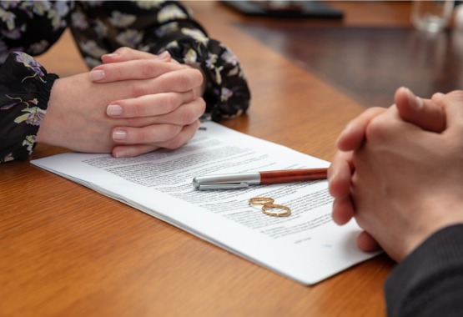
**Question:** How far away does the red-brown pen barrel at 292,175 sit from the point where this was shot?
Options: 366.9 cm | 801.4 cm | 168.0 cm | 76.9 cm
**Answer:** 76.9 cm

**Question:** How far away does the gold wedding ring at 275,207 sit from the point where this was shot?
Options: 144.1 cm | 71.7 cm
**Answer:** 71.7 cm

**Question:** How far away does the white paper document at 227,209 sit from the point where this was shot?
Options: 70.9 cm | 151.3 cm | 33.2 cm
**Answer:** 70.9 cm

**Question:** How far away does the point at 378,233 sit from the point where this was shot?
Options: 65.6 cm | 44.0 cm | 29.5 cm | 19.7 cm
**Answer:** 65.6 cm

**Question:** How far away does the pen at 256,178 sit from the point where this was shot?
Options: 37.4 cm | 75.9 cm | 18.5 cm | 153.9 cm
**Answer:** 75.9 cm

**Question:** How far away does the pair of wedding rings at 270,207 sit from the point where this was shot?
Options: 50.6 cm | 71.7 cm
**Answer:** 71.7 cm

